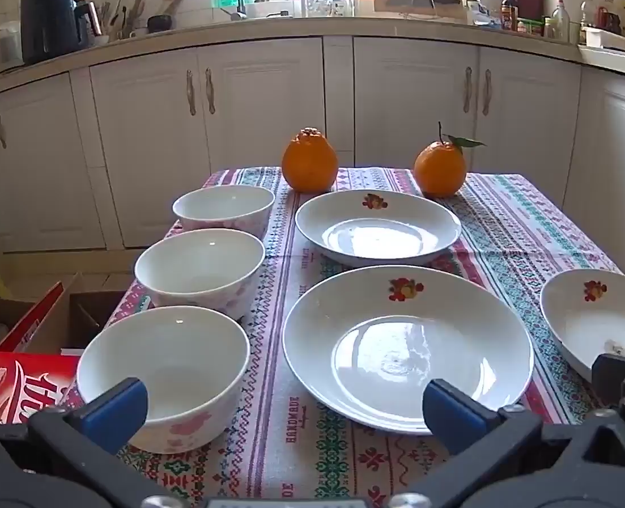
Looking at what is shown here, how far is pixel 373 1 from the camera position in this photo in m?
1.407

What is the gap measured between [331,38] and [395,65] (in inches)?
7.95

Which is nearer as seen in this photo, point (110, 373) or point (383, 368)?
point (110, 373)

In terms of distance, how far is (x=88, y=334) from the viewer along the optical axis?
82.1 centimetres

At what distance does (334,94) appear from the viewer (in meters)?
1.199

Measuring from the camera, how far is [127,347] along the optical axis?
26.5 cm

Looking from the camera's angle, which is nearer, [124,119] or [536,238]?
[536,238]

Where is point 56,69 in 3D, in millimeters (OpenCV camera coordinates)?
(-833, -631, 1118)

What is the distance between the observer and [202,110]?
48.36 inches

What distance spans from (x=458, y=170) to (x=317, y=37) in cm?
75.6

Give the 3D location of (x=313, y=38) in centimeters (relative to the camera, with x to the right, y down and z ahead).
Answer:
(1.1, -62.8, 111.7)

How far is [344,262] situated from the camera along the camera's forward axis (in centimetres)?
41.2

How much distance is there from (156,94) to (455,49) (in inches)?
36.30

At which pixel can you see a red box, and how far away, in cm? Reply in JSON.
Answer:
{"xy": [8, 389], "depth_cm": 44.1}

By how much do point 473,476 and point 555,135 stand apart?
1449mm

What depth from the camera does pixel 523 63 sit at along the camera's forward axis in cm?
109.9

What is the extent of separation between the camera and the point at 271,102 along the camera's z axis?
1216 millimetres

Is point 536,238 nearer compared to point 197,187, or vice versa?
point 536,238
